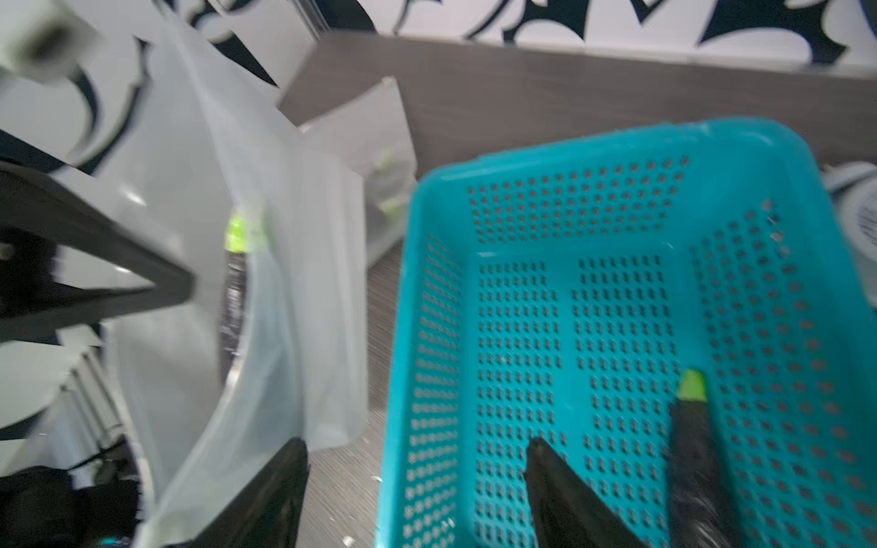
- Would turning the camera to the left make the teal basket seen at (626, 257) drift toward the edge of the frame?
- yes
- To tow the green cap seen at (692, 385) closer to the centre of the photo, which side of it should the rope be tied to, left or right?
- left
